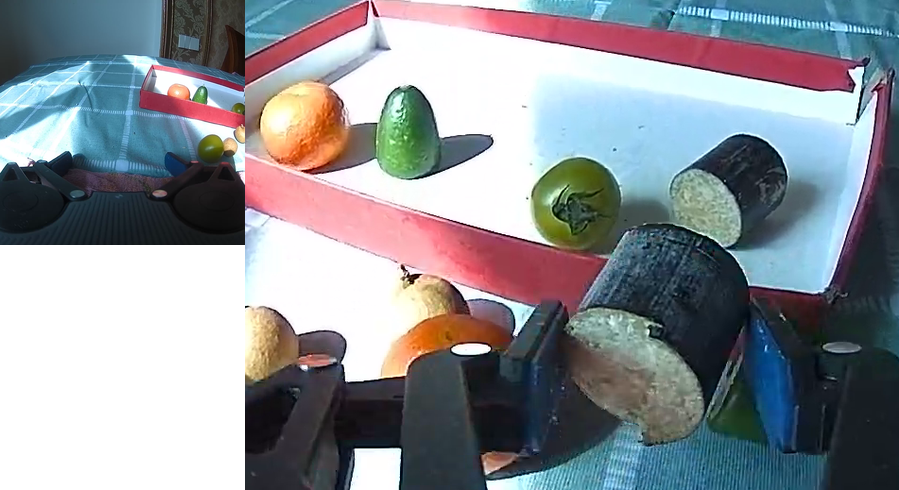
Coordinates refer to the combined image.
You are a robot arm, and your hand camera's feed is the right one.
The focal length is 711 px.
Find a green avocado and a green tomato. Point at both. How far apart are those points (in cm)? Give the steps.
Green avocado: at (408, 133), depth ≈ 29.3 cm
Green tomato: at (575, 204), depth ≈ 24.6 cm
Difference in the image plane ≈ 8.2 cm
Depth difference = 29.3 - 24.6 = 4.7 cm
Distance = √(difference in the image plane² + depth difference²) = √(8.2² + 4.7²) = 9.5 cm
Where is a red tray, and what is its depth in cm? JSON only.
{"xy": [511, 241], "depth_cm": 21.6}
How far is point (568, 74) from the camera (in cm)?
39.8
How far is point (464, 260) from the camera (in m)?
0.231
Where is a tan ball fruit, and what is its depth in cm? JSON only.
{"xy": [258, 343], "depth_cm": 18.5}
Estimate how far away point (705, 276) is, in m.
0.134
